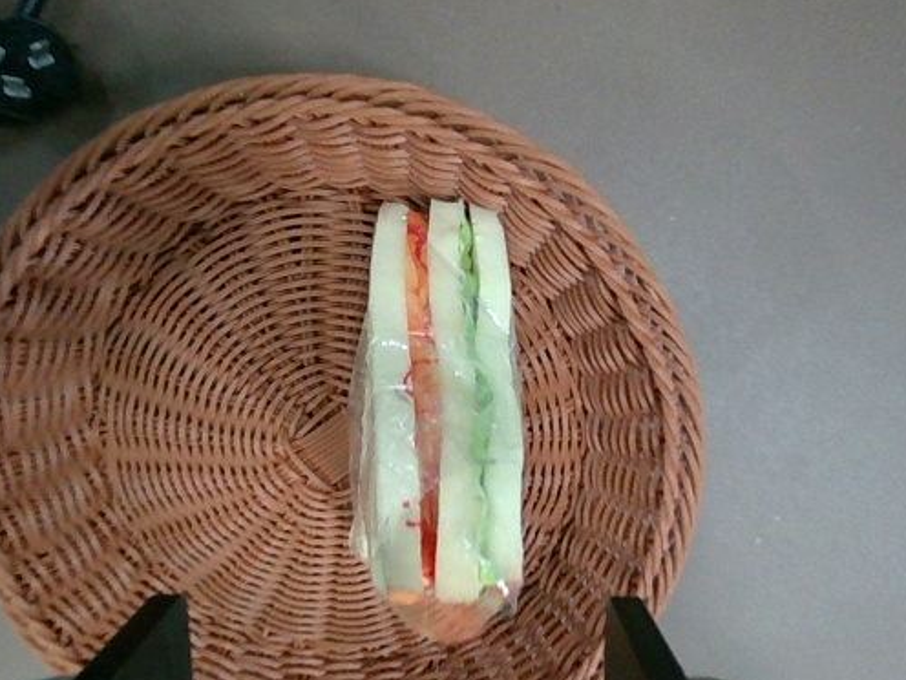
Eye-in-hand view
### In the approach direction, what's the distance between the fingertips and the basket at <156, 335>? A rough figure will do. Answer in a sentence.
In the pointing direction, the distance still to close between the jaws and the basket at <156, 335> is 153mm.

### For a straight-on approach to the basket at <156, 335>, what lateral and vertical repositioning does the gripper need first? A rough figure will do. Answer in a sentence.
Centering the claw on the basket at <156, 335> means moving it 117mm to the left and 47mm up.

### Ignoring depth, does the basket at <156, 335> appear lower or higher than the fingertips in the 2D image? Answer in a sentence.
The basket at <156, 335> is higher in the 2D image.

